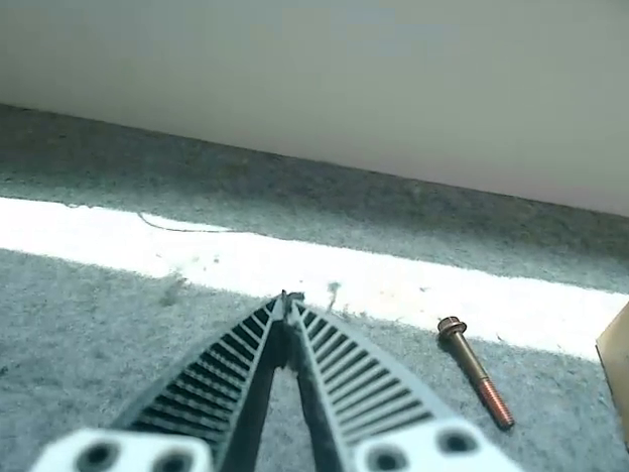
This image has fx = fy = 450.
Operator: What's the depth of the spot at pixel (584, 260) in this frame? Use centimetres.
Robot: From where the picture was taken, the spot at pixel (584, 260) is about 42.7 cm away.
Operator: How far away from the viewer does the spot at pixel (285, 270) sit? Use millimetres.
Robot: The z-distance from the camera to the spot at pixel (285, 270) is 338 mm.
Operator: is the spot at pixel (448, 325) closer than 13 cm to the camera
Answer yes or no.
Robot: No.
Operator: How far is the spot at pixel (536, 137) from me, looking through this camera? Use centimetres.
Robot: Relative to the camera, the spot at pixel (536, 137) sits at a depth of 46.0 cm.
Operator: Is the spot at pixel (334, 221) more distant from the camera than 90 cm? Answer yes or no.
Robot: No.
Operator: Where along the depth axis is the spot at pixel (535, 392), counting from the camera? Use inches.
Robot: The range from the camera to the spot at pixel (535, 392) is 11.5 in.
